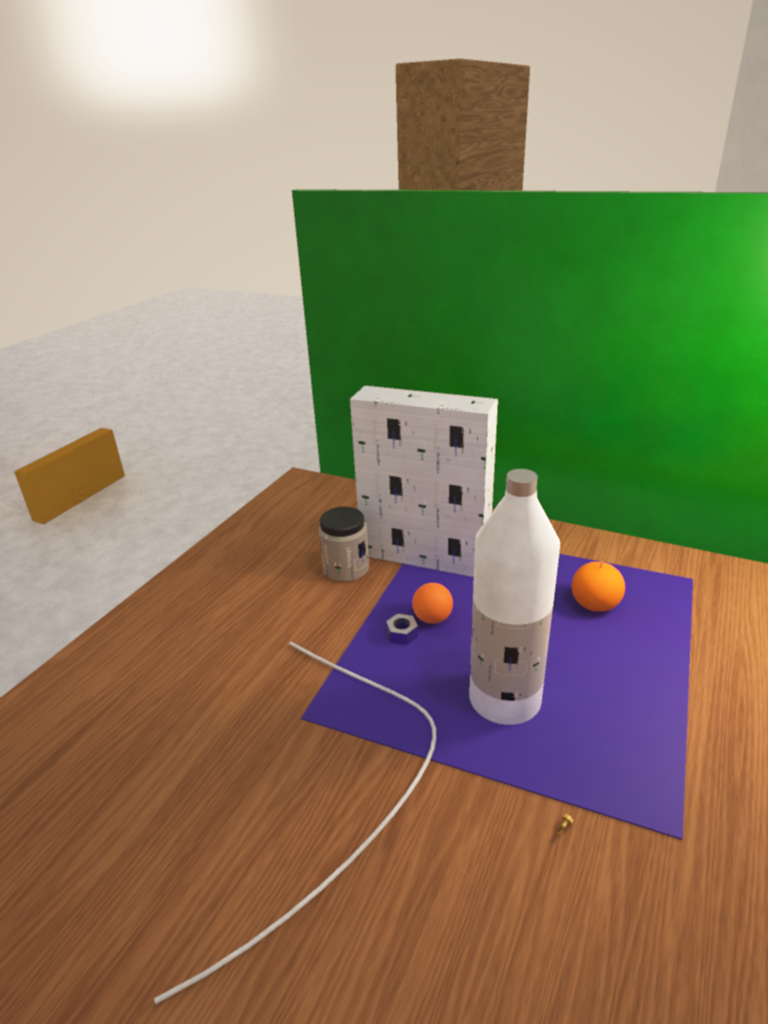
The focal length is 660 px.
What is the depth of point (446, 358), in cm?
124.4
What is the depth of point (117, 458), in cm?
301.8
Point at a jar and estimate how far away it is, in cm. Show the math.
Position in the image: (344, 544)
Edge pixels: (341, 507), (346, 581)
Apparent size = sqrt((346 - 341)**2 + (581 - 507)**2) = 74 px
Physical size ~ 11.5 cm
Distance = focal length * physical size / apparent size = 660 * 11.5 / 74 = 102.6 cm
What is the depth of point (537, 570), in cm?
67.3
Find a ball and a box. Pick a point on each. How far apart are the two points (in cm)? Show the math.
Ball: at (432, 603), depth ~ 91.3 cm
Box: at (423, 474), depth ~ 97.4 cm
Offset in the image plane ~ 18.1 cm
Depth offset = 97.4 - 91.3 = 6.1 cm
Straight-line distance = sqrt(offset in the image plane**2 + depth offset**2) = sqrt(18.1**2 + 6.1**2) = 19.1 cm
